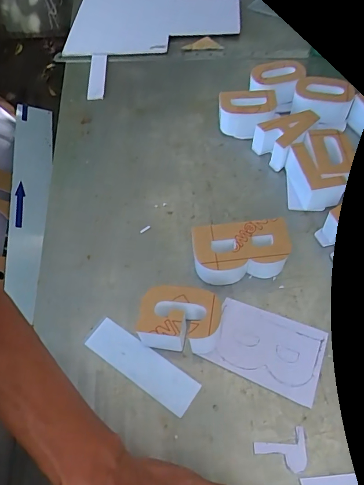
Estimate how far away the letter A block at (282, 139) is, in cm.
55.2
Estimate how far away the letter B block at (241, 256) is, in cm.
45.6
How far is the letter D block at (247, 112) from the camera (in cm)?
57.9
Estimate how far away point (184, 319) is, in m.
0.392
